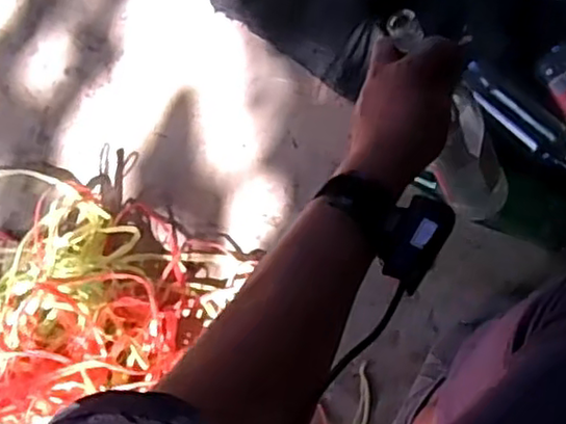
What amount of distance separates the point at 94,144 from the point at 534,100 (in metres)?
0.67

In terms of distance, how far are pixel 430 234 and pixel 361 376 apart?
46.5 cm

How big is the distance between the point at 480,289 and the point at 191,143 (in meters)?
0.48

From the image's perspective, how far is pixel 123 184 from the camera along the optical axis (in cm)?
106.5

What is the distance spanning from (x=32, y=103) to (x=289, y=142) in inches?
16.70

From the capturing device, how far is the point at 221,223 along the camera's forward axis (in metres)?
1.01

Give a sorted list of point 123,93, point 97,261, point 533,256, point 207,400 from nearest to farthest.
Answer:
point 207,400
point 533,256
point 97,261
point 123,93

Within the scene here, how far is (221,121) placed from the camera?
1066 mm

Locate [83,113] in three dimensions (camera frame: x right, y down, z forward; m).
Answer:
(-0.307, -0.155, 1.129)

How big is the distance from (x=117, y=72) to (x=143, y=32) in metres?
0.08

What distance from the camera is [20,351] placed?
896 mm

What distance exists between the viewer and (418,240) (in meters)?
0.49

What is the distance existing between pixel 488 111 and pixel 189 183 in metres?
0.44

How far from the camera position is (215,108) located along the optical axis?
107.6 cm

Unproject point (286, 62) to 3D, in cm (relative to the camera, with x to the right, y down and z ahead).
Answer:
(0.9, -23.3, 108.3)

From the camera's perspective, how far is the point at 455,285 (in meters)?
0.93

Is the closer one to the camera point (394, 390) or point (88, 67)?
point (394, 390)

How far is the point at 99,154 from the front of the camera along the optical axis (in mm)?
1099

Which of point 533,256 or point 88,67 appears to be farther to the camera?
point 88,67

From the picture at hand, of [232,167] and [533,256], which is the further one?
[232,167]

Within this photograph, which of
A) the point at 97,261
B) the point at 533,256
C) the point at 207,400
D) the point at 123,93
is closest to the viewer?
the point at 207,400

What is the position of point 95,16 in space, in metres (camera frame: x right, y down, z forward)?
(-0.304, -0.324, 1.182)

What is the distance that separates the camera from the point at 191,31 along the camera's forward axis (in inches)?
44.47
